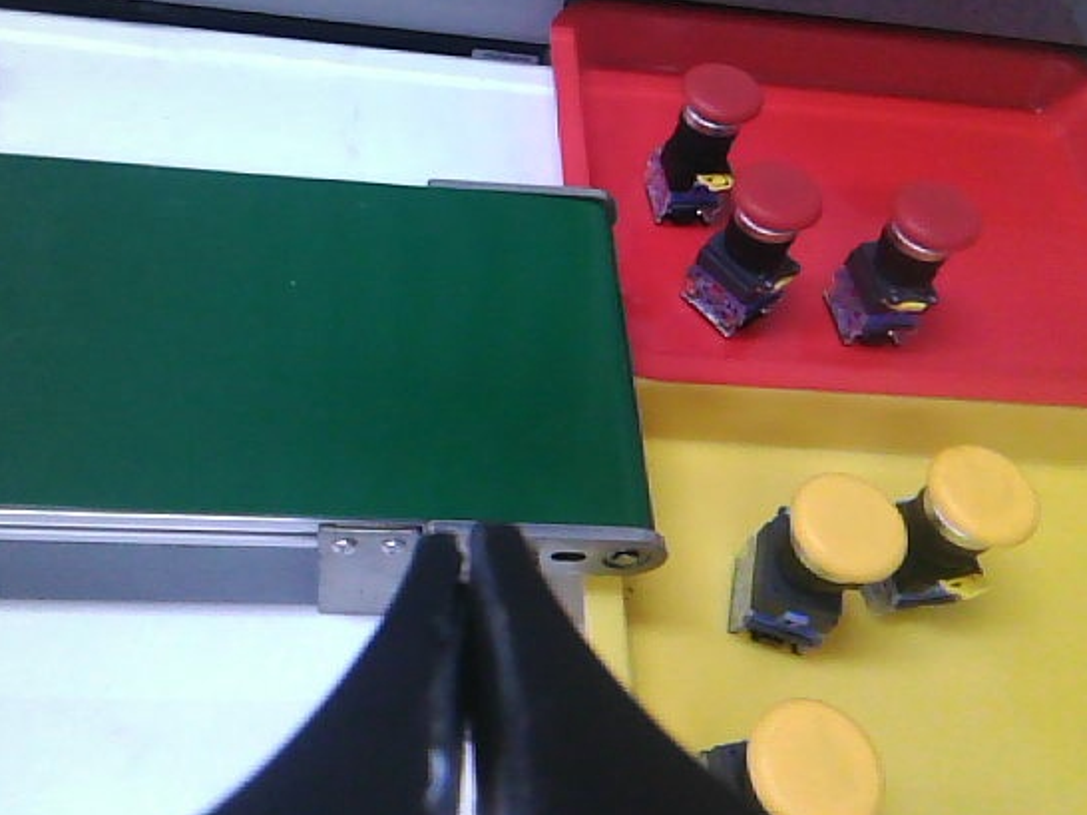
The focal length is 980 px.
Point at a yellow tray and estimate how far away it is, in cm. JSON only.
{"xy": [978, 698], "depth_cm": 36.6}
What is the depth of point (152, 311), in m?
0.344
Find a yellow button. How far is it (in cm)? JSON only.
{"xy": [815, 768], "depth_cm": 27.0}
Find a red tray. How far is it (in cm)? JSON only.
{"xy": [876, 110], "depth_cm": 56.7}
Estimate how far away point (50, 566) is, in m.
0.325
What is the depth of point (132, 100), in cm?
50.5
